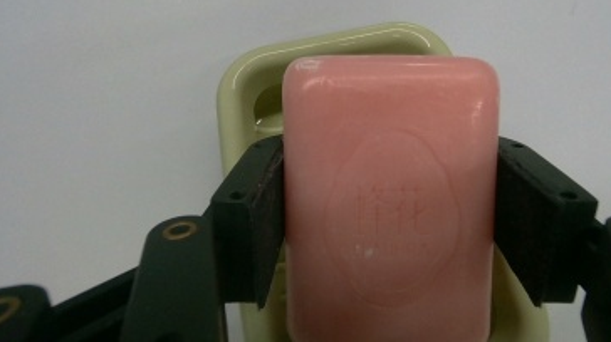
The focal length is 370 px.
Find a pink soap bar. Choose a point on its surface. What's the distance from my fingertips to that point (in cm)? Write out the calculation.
Where the fingertips would meet: pixel (377, 165), depth ≈ 11.4 cm
Pink soap bar: pixel (391, 116), depth ≈ 8.0 cm
Ahead = object depth - fingertip depth = 8.0 - 11.4 = -3.4 cm
Right of the fingertips ≈ 0.0 cm
Down from the fingertips ≈ -1.3 cm
Total distance = sqrt(ahead^2 + right^2 + down^2) = sqrt((-3.4)^2 + 0.0^2 + (-1.3)^2) = 3.6 cm
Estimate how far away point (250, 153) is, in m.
0.09
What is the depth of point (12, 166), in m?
0.15
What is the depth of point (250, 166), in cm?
8.2
